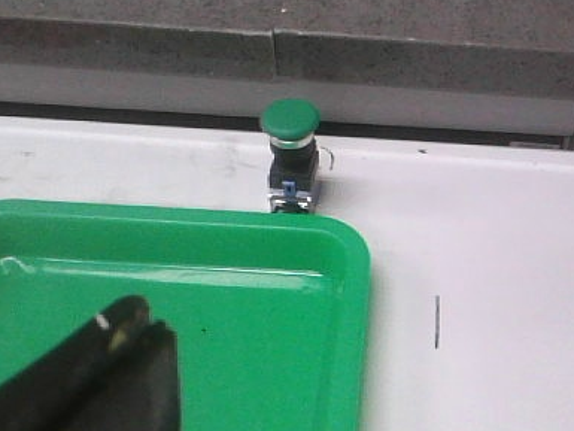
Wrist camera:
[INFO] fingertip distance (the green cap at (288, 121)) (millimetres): 359
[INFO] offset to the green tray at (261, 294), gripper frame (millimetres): 82 left, 175 down, 291 forward
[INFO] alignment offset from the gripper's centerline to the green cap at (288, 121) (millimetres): 69 left, 80 down
